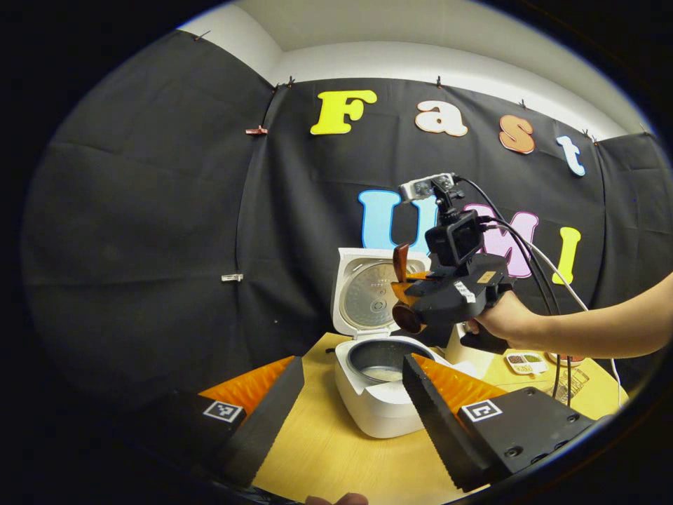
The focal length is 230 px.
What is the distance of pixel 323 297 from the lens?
891mm

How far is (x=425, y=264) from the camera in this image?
1.715ft

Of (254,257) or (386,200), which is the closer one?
(386,200)

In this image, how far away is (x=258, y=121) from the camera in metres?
0.854

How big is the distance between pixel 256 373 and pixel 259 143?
1.058 m

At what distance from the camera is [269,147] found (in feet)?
2.932

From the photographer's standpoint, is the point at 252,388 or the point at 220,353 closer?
the point at 252,388

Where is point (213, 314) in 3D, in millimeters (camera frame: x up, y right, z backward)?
(-275, -491, -764)

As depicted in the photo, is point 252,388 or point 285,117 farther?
point 285,117

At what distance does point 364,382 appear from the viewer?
0.373 metres

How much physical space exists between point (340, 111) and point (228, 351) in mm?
1316

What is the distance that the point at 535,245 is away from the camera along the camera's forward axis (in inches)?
26.28

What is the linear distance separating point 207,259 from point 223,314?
0.272 metres

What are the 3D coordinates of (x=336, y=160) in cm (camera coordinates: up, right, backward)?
(42.8, -0.5, -85.5)

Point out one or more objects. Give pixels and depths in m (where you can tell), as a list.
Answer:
- white rice cooker [376, 393]: 0.298 m
- pale wooden bench [334, 456]

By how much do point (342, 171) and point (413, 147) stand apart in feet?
1.048

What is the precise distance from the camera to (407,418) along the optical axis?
27.7cm

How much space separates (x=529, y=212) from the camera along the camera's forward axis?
67.3 centimetres
